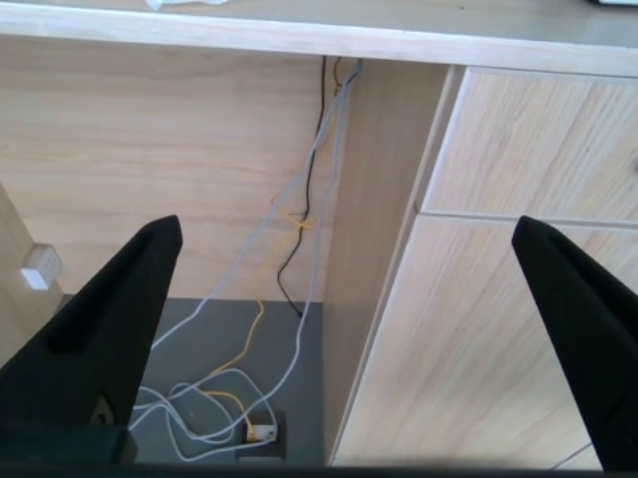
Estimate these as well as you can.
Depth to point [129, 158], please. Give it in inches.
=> 36.2
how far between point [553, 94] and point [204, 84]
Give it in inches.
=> 25.4
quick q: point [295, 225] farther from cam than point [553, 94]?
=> Yep
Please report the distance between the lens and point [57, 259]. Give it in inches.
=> 44.9
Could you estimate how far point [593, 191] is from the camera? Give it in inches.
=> 14.6
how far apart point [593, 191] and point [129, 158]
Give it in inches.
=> 33.2
